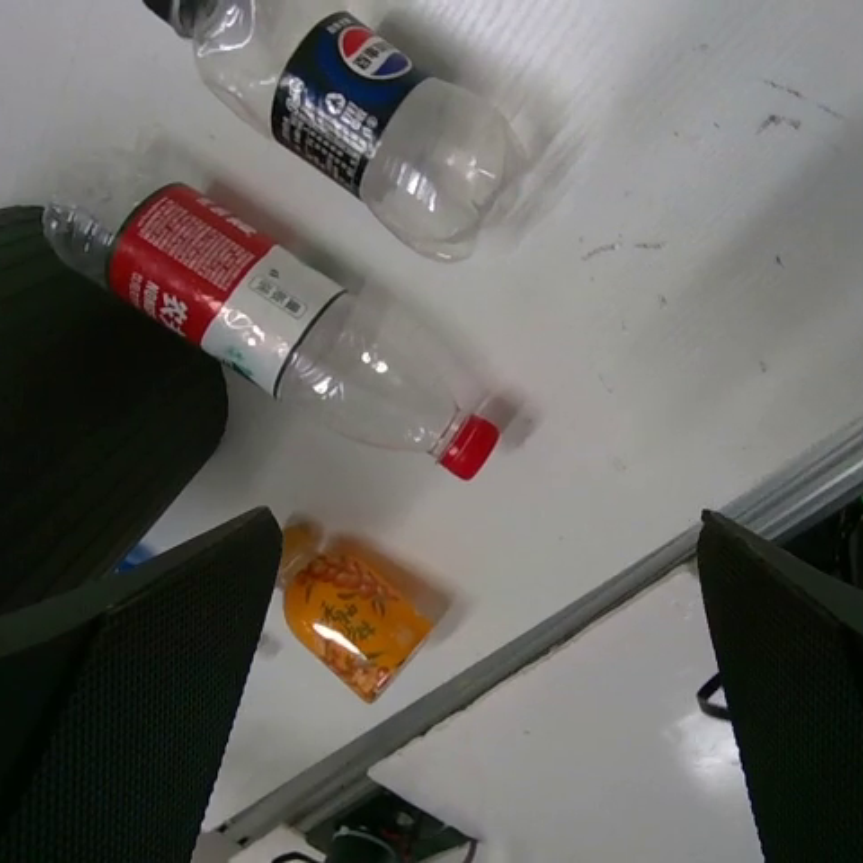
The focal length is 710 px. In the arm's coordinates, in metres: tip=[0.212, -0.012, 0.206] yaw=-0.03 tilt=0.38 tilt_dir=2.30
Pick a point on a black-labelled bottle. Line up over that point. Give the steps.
Black-labelled bottle: at (364, 126)
Where the gripper would land: (624, 229)
Error right in the picture: about -0.088 m
Error up in the picture: about 0.047 m
Picture right, in the arm's axes = (cos(yaw), sin(yaw)) = (cos(-0.03), sin(-0.03)) = (1.000, -0.030)
Picture up, in the arm's axes = (-sin(yaw), cos(yaw)) = (0.030, 1.000)
Move = error right * picture right + error up * picture up = -0.088 * (1.000, -0.030) + 0.047 * (0.030, 1.000) = (-0.087, 0.050) m
New position = tip + move = (0.212, -0.012) + (-0.087, 0.050) = (0.125, 0.038) m
Length of the move = sqrt((-0.087)^2 + 0.050^2) = 0.100 m
Lined up already (within 0.02 m)? 0.100 >= 0.02, so no
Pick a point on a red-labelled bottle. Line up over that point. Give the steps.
Red-labelled bottle: at (283, 326)
Where the gripper would land: (624, 229)
Error right in the picture: about -0.140 m
Error up in the picture: about -0.039 m
Picture right, in the arm's axes = (cos(yaw), sin(yaw)) = (cos(-0.03), sin(-0.03)) = (1.000, -0.030)
Picture up, in the arm's axes = (-sin(yaw), cos(yaw)) = (0.030, 1.000)
Move = error right * picture right + error up * picture up = -0.140 * (1.000, -0.030) + (-0.039) * (0.030, 1.000) = (-0.141, -0.035) m
New position = tip + move = (0.212, -0.012) + (-0.141, -0.035) = (0.071, -0.047) m
Length of the move = sqrt((-0.141)^2 + (-0.035)^2) = 0.145 m
Lined up already (within 0.02 m)? 0.145 >= 0.02, so no
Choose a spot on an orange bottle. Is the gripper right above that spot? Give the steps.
Orange bottle: at (358, 621)
Where the gripper would land: (624, 229)
Error right in the picture: about -0.132 m
Error up in the picture: about -0.238 m
Picture right, in the arm's axes = (cos(yaw), sin(yaw)) = (cos(-0.03), sin(-0.03)) = (1.000, -0.030)
Picture up, in the arm's axes = (-sin(yaw), cos(yaw)) = (0.030, 1.000)
Move = error right * picture right + error up * picture up = -0.132 * (1.000, -0.030) + (-0.238) * (0.030, 1.000) = (-0.139, -0.234) m
New position = tip + move = (0.212, -0.012) + (-0.139, -0.234) = (0.073, -0.246) m
Length of the move = sqrt((-0.139)^2 + (-0.234)^2) = 0.272 m
Lined up (within 0.02 m)? 0.272 >= 0.02, so no
